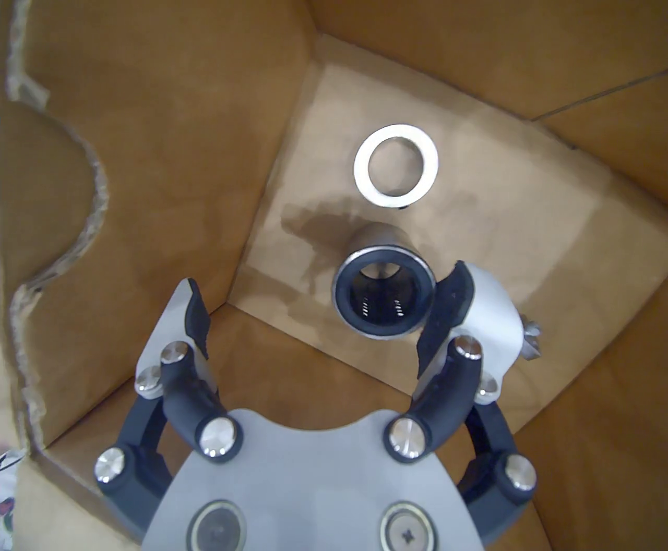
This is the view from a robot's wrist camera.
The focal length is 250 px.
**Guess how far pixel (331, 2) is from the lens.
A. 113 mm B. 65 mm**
A

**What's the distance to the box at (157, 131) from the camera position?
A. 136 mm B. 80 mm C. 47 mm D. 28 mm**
B

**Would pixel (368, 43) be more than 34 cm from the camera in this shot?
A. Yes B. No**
B

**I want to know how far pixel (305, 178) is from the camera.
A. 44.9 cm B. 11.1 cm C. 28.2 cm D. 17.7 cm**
D

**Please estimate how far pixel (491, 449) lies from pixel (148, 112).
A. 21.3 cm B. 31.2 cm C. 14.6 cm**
C

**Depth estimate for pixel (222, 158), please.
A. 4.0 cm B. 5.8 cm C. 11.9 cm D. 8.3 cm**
C

